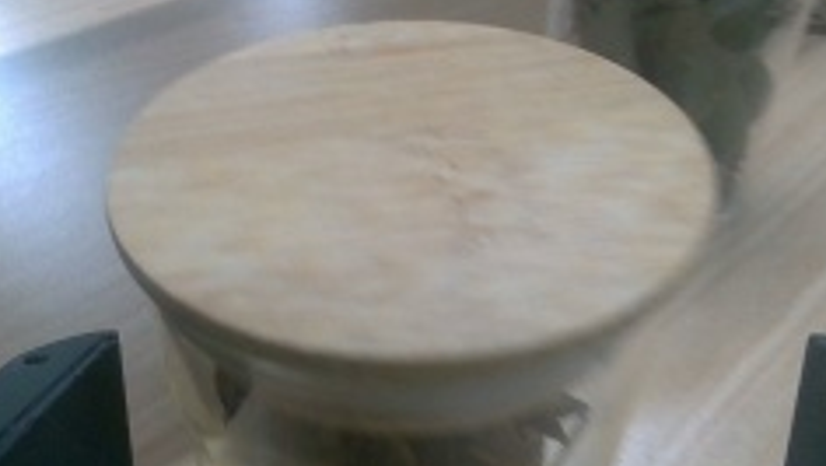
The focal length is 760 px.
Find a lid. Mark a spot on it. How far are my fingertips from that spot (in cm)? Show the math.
Where the fingertips would meet: at (460, 363), depth: about 11.2 cm
Lid: at (411, 194), depth: about 8.1 cm
Ahead = object depth - fingertip depth = 8.1 - 11.2 = -3.1 cm
Right of the fingertips: about -0.8 cm
Down from the fingertips: about -2.0 cm
Total distance = sqrt(ahead^2 + right^2 + down^2) = sqrt((-3.1)^2 + (-0.8)^2 + (-2.0)^2) = 3.8 cm
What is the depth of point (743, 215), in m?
0.217
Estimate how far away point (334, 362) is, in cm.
6.6
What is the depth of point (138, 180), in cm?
8.4
